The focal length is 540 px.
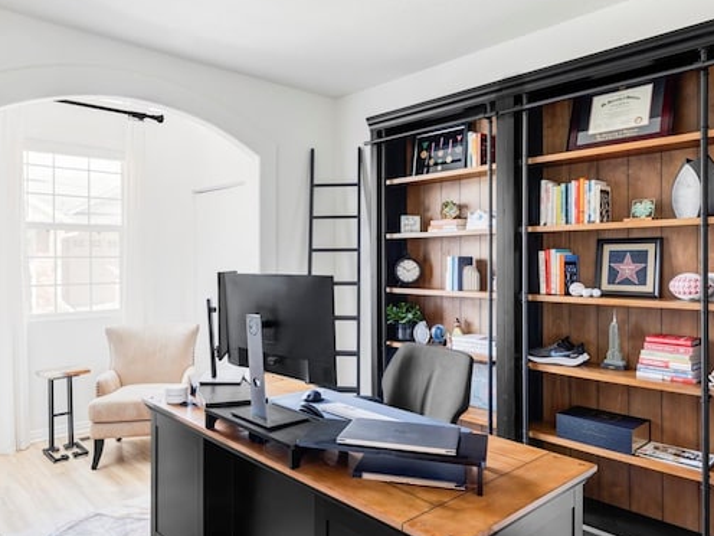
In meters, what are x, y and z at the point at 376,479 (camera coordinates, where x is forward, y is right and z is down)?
(1.59, 0.05, 0.61)

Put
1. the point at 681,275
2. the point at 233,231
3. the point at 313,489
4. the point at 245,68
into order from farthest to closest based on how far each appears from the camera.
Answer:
1. the point at 233,231
2. the point at 245,68
3. the point at 681,275
4. the point at 313,489

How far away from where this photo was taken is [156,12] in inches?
108

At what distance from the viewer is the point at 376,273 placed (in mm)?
3742

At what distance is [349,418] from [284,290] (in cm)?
54

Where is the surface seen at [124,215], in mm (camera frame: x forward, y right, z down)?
(4376, -1928, -436)

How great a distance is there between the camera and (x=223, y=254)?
178 inches

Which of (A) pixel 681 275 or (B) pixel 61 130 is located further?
(B) pixel 61 130

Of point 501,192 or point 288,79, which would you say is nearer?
point 501,192

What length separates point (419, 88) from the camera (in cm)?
380

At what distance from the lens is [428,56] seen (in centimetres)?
351

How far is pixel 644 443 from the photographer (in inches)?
109

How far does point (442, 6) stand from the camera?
2794 millimetres

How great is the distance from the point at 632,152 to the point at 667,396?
1.21 meters

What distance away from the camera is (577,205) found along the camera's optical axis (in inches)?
112

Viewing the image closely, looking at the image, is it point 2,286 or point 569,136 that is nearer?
point 569,136

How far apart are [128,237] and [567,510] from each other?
3811 mm

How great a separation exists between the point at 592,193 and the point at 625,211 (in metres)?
0.22

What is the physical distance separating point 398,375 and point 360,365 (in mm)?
1422

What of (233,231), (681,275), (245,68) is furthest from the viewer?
(233,231)

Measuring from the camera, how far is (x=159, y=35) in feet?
9.97

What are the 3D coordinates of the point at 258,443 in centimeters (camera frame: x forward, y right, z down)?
(189, -35, 61)

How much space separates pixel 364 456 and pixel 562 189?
1869mm
